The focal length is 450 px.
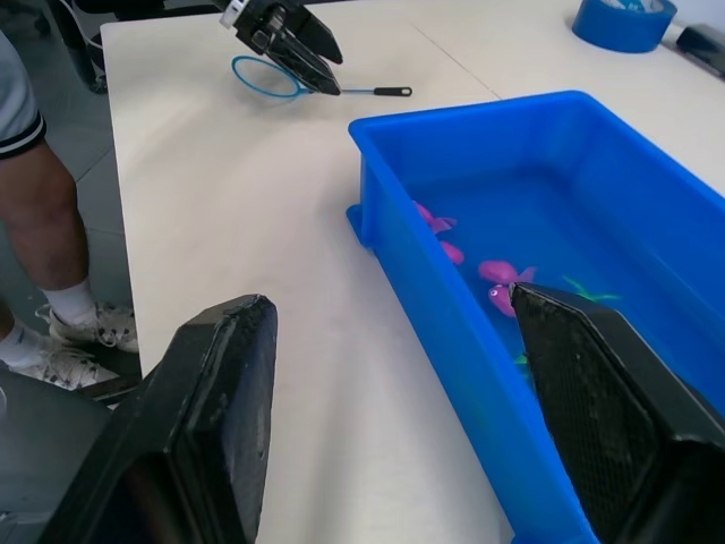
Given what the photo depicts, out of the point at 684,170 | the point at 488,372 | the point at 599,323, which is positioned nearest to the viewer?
the point at 599,323

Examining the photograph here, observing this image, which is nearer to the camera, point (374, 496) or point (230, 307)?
point (230, 307)

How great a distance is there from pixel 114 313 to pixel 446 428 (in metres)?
1.005

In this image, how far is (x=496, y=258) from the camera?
30.7 cm

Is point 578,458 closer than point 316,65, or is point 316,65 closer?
point 578,458

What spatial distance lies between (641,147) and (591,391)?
0.293 metres

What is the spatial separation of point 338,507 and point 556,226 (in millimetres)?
245

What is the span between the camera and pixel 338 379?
25.8 cm

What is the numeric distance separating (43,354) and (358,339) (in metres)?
1.011

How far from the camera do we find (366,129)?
0.924 ft

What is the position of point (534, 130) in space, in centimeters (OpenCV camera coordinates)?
(12.9, -10.4, 33.5)

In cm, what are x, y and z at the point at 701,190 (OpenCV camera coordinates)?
(20.6, -4.8, 26.8)

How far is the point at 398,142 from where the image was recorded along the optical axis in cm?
29.9

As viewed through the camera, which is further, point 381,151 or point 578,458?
point 381,151

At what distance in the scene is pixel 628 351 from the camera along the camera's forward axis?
0.210 ft

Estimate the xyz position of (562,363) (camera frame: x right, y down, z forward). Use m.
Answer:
(0.034, 0.016, 0.076)

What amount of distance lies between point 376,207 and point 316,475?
15.7 centimetres

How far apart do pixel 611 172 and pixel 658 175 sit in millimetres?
36

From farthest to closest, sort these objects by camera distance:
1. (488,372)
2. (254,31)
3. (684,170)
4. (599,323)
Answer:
1. (254,31)
2. (684,170)
3. (488,372)
4. (599,323)

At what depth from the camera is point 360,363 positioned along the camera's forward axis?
10.44 inches

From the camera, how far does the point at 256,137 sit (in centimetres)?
40.6

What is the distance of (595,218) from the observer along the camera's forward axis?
33.6cm

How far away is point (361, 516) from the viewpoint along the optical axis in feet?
0.696
